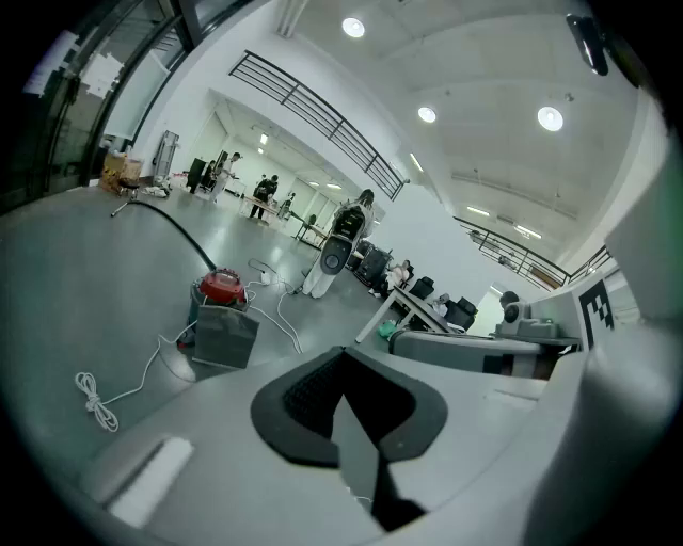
Input: Tell me how much more distant the surface at x=385, y=151 is than the surface at x=362, y=292. Give it in meters. Round it.
Output: Something like 1.0 m.
Input: Please report the distance between the lens and the surface at x=475, y=256. Give it in meters. Round it.
Output: I'd say 3.2 m.
Input: Which object, the surface at x=429, y=285 or the surface at x=391, y=242, has more distance to the camera?
Output: It would be the surface at x=391, y=242.
Input: Camera distance of the surface at x=234, y=234? Give it in meters. Round it.
Output: Roughly 2.4 m.
Input: So how far away from us is the surface at x=366, y=175 in this picture? Give it in meters. Round it.
Output: 4.8 m, roughly.
